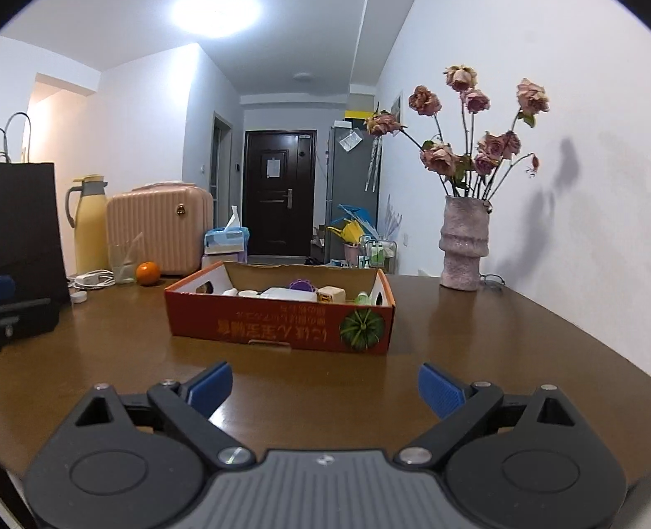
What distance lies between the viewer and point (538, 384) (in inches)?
12.02

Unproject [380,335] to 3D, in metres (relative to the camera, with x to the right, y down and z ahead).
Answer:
(0.071, 0.090, 0.385)

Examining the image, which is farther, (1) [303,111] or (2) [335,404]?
(1) [303,111]

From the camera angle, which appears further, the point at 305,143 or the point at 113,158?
the point at 305,143

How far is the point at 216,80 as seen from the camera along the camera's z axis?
10.549 feet

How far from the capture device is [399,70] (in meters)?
2.196

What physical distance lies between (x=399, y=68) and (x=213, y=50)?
2.069 meters

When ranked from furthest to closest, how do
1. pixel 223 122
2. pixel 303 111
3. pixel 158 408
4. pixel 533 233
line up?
pixel 303 111
pixel 223 122
pixel 533 233
pixel 158 408

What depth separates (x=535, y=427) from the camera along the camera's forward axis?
0.054 m

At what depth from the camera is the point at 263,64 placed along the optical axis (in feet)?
10.613

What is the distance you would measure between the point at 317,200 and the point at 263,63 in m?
2.356

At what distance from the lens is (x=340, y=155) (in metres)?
3.131

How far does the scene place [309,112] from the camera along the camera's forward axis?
4599mm

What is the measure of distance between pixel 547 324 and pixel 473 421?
61.8 cm

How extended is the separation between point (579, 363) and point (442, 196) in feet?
3.981

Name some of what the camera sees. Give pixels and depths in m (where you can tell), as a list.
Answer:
- flat white case (288, 293)
- shallow red cardboard box (279, 321): 0.391 m
- brown counter (471, 325): 0.503 m
- orange (148, 274): 0.656 m
- cream cube (332, 294)
- yellow flask (90, 226): 0.707 m

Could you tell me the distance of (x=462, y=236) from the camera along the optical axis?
70.2cm

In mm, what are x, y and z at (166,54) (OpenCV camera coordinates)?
(-1690, -2314, 2426)
